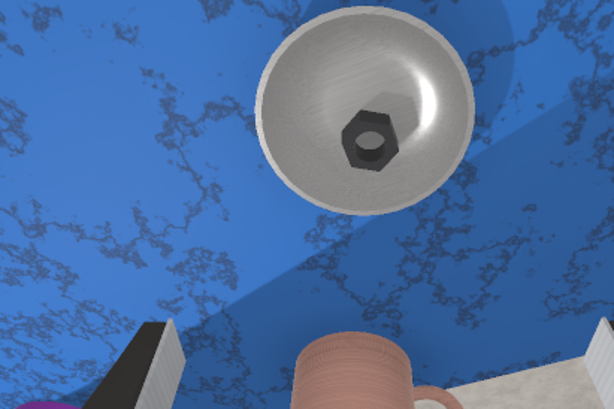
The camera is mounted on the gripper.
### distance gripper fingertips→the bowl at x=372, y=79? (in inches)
Close to 6.2 inches.

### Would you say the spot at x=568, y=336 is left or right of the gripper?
Right, that's it.

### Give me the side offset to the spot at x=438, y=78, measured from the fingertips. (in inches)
Best guess: 1.3 inches to the right.

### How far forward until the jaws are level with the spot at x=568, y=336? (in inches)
About 6.3 inches, forward only.

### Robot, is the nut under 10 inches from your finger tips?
Yes

